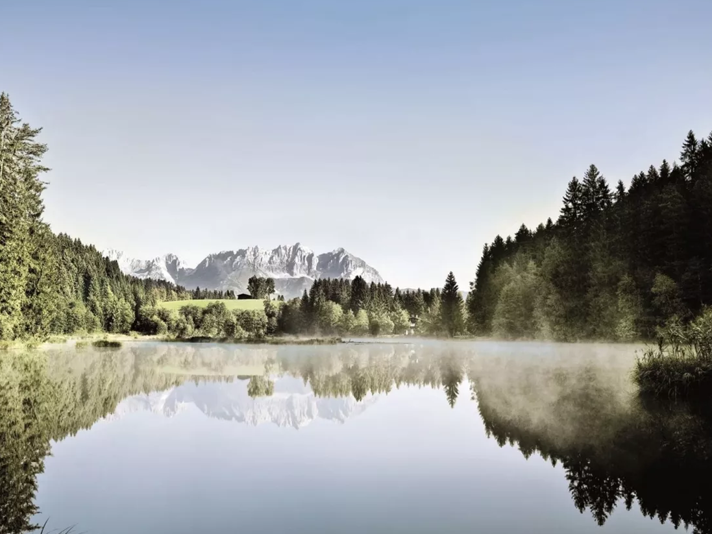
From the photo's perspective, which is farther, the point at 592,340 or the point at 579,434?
the point at 592,340

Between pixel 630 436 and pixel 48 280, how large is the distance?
2080 inches

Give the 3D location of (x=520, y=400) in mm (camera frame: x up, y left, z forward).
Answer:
(-5048, -6149, 21043)

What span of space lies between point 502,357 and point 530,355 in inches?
118

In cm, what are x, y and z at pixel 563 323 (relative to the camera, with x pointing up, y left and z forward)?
(-672, -2386, 6583)

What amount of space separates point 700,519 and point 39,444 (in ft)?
41.9

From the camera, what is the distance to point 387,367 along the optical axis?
4046cm

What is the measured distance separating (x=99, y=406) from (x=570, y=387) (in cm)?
1921

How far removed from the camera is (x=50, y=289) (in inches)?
2077

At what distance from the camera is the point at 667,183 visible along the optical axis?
58.9 metres

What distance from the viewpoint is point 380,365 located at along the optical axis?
139 ft

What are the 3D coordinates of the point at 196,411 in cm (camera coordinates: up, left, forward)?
(-510, 562, 1880)

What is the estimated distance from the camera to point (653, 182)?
6344 centimetres

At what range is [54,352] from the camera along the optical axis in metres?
47.8

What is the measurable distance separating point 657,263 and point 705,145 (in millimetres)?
13399

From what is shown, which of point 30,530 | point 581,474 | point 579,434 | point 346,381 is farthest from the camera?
point 346,381

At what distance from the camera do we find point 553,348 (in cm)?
5649

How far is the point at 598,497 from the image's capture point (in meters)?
9.55

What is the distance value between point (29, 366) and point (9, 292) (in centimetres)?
1602

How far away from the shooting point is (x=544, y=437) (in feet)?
46.6

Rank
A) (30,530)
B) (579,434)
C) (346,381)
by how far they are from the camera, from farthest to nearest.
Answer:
(346,381) > (579,434) > (30,530)

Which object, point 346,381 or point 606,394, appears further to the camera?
point 346,381

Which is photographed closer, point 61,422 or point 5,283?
point 61,422
